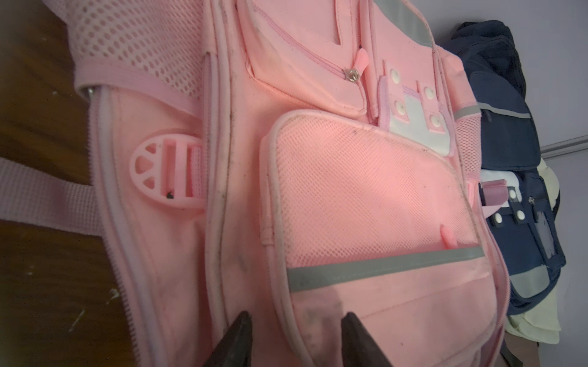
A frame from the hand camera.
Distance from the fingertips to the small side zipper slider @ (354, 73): 15.1 cm.
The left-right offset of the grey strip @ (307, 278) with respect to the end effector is 0.6 cm to the right.
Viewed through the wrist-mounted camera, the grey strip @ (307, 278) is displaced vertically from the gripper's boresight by 1.0 cm up.
